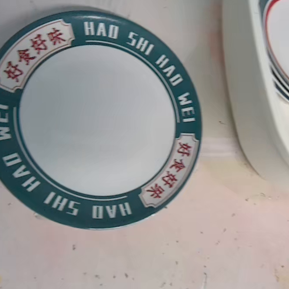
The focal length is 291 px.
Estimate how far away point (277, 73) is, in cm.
32.0
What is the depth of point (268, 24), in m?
0.351
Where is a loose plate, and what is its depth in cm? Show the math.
Position in the image: (90, 118)
Endpoints: (30, 208), (150, 32)
Size in the image = sqrt((150 - 30)^2 + (208 - 32)^2) = 213 px
Real size: about 18.1 cm
Depth = focal length * real size / size in the image = 291 * 18.1 / 213 = 24.7 cm
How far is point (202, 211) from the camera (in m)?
0.278
